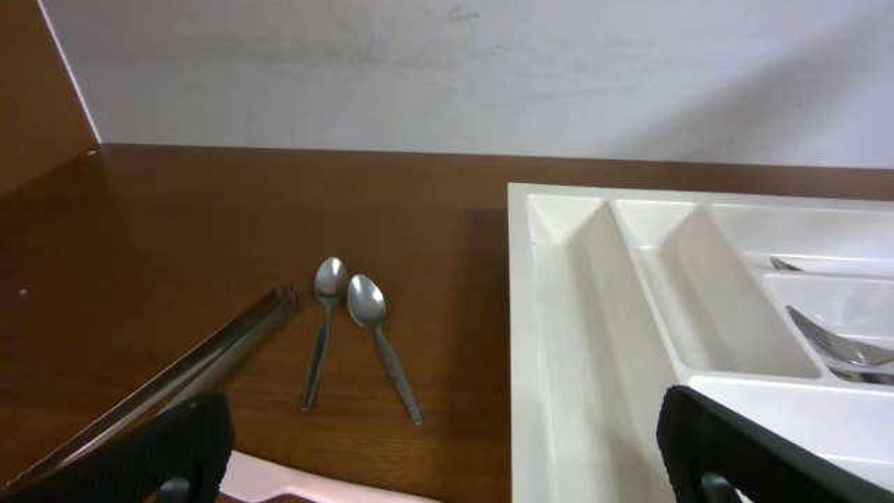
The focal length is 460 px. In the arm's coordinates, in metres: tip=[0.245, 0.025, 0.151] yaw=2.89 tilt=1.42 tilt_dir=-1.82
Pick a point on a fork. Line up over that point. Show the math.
Fork: pixel (858, 354)
Going straight down, the gripper lands: below the image
Offset right in the image ≈ 0.295 m
Offset up in the image ≈ 0.165 m
Image right, in the arm's axes = (cos(yaw), sin(yaw)) = (cos(2.89), sin(2.89)) = (-0.969, 0.249)
Image up, in the arm's axes = (-sin(yaw), cos(yaw)) = (-0.249, -0.969)
Move = offset right × image right + offset up × image up = 0.295 × (-0.969, 0.249) + 0.165 × (-0.249, -0.969) = (-0.327, -0.086) m
Target = tip + move = (0.245, 0.025) + (-0.327, -0.086) = (-0.082, -0.061) m
Distance to move = √((-0.327)² + (-0.086)²) = 0.338 m
Lined up already (within 0.02 m)? 0.338 ≥ 0.02, so no
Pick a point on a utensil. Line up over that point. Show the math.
Utensil: pixel (365, 294)
Going straight down, the gripper lands: below the image
Offset right in the image ≈ -0.062 m
Offset up in the image ≈ 0.208 m
Image right, in the arm's axes = (cos(yaw), sin(yaw)) = (cos(2.89), sin(2.89)) = (-0.969, 0.249)
Image up, in the arm's axes = (-sin(yaw), cos(yaw)) = (-0.249, -0.969)
Move = offset right × image right + offset up × image up = -0.062 × (-0.969, 0.249) + 0.208 × (-0.249, -0.969) = (0.008, -0.217) m
Target = tip + move = (0.245, 0.025) + (0.008, -0.217) = (0.253, -0.192) m
Distance to move = √(0.008² + (-0.217)²) = 0.217 m
Lined up already (within 0.02 m)? 0.217 ≥ 0.02, so no
